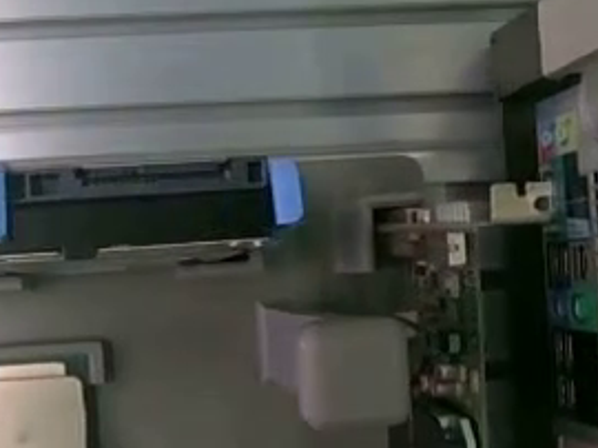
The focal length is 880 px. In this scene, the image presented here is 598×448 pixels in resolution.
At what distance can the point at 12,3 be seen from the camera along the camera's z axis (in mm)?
372

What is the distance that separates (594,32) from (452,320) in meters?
0.110

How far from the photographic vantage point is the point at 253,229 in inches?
8.94

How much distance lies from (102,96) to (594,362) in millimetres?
228

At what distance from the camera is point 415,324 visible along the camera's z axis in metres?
0.348

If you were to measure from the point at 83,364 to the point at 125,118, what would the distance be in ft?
0.357

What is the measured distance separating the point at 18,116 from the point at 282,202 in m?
0.195

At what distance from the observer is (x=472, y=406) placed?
0.316m

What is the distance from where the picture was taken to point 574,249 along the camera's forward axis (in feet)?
1.197

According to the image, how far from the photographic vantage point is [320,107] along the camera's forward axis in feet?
1.294

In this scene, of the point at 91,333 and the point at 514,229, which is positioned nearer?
the point at 91,333

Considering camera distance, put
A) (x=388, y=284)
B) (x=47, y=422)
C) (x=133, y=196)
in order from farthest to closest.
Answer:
(x=388, y=284) → (x=47, y=422) → (x=133, y=196)

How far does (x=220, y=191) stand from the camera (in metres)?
0.227

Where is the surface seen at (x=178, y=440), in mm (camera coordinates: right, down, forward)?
(-51, 92, 365)

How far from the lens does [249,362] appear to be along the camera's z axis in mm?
373

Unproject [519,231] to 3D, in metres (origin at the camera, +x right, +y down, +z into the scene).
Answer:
(0.092, 0.004, 0.389)

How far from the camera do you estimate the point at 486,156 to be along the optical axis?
0.404 m

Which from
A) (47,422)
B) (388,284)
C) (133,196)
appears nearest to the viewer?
(133,196)

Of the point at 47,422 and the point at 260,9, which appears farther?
the point at 260,9

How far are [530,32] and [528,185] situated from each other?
10.9cm

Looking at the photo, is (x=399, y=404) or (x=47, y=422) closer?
(x=399, y=404)

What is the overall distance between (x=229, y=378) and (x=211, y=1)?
16.6 cm

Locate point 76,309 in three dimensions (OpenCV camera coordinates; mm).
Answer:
(-94, 36, 361)
